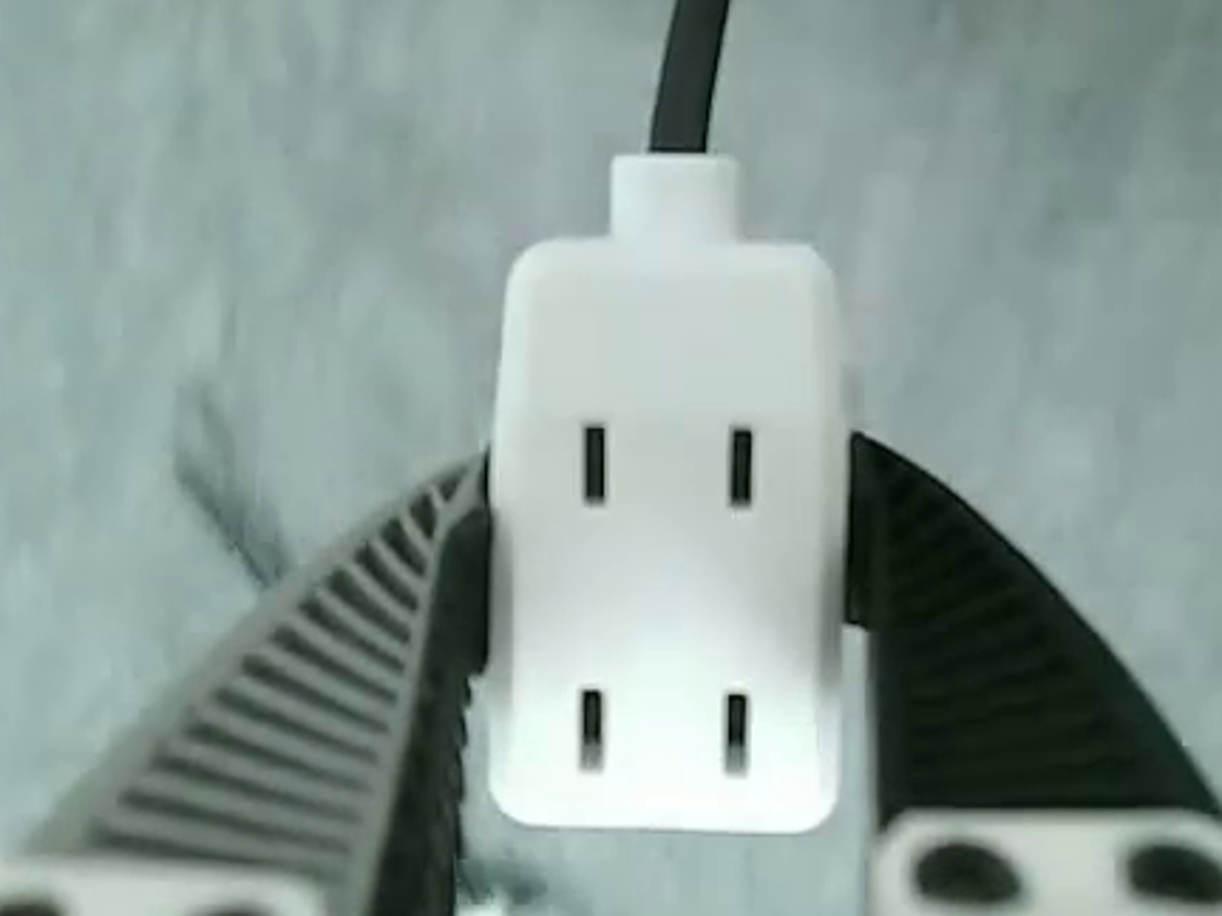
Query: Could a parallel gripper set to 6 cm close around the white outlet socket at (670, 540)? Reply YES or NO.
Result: YES.
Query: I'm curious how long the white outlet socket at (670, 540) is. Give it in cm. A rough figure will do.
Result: Roughly 6 cm.
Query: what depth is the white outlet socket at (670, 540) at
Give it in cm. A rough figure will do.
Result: Roughly 12 cm.
